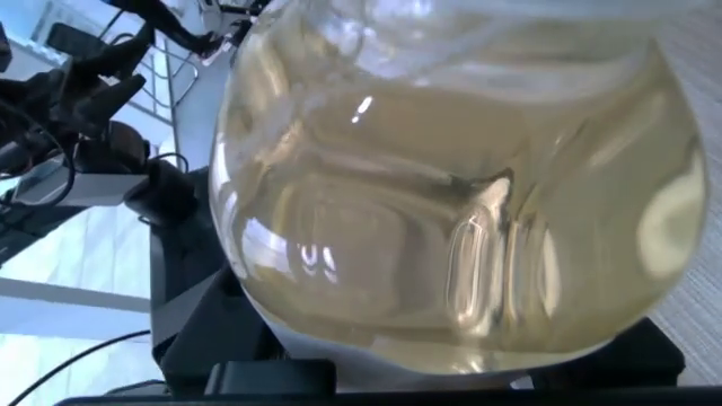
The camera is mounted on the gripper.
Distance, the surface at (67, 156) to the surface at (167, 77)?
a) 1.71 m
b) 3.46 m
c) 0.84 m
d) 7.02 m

b) 3.46 m

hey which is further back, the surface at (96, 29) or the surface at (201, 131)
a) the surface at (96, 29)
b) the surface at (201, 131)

a) the surface at (96, 29)

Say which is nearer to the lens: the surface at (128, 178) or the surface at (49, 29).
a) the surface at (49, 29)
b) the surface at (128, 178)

b) the surface at (128, 178)

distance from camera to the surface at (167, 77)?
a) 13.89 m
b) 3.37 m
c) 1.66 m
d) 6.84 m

b) 3.37 m

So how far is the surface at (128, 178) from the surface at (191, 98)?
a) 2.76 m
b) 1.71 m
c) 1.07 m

a) 2.76 m

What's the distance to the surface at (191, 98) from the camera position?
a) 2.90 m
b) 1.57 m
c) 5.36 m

a) 2.90 m

